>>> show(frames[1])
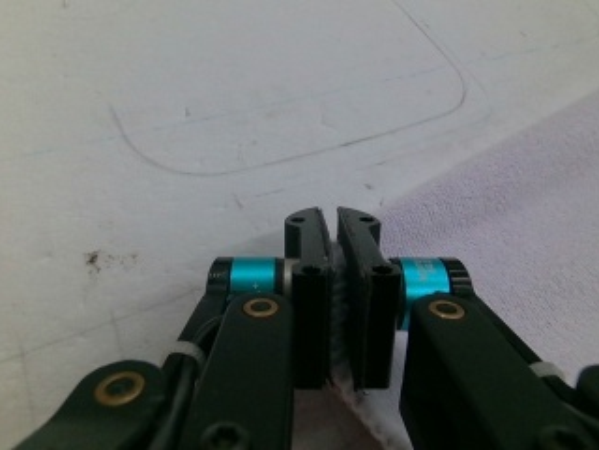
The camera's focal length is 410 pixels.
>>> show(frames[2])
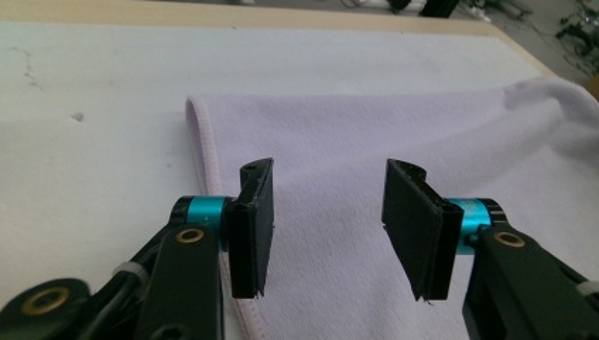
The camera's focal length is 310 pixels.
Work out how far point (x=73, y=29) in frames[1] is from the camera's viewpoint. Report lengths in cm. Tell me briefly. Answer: Roughly 14.5 cm.
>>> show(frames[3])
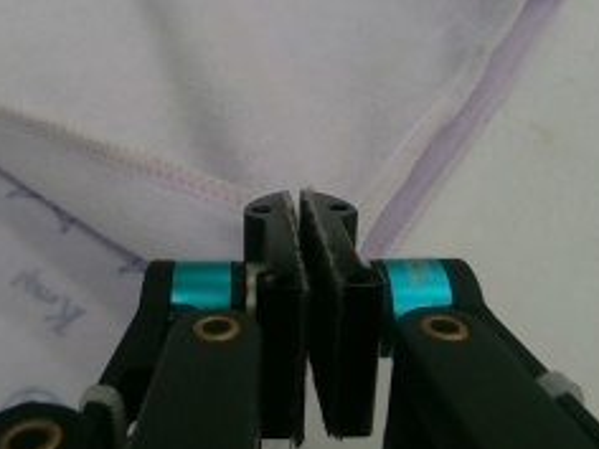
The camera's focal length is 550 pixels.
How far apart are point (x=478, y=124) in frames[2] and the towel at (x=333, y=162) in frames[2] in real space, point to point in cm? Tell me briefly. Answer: Around 15.8 cm, point to point.
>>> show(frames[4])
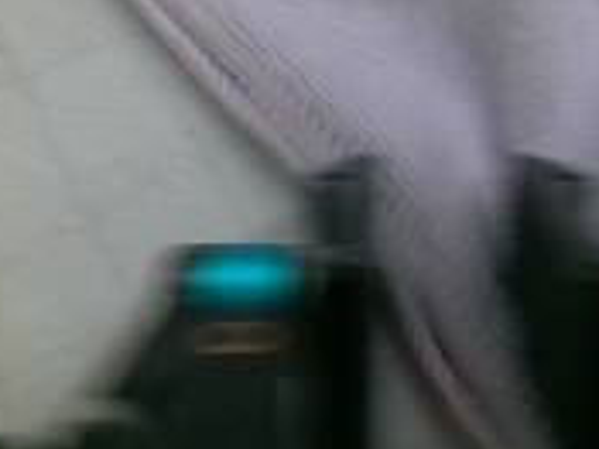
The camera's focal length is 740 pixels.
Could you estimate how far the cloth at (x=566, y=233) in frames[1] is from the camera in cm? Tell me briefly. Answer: Around 14.1 cm.
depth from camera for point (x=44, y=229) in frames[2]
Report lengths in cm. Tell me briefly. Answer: About 12.9 cm.
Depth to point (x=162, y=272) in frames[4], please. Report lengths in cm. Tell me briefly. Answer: Roughly 10.9 cm.
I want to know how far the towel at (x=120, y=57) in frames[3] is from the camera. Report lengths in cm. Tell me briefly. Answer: 21.0 cm, roughly.
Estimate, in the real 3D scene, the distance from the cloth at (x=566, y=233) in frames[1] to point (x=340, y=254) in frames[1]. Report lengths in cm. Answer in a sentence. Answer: That's roughly 9.4 cm.
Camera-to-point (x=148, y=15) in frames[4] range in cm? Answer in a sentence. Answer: It's roughly 12.0 cm from the lens.
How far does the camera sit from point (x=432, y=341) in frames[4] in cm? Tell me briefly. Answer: Approximately 8.9 cm.
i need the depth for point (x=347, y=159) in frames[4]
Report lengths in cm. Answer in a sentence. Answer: It's roughly 9.6 cm from the lens.
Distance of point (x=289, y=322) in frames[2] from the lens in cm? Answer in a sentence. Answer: It's about 13.4 cm away.
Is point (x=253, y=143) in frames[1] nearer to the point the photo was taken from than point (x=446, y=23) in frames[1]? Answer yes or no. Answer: Yes
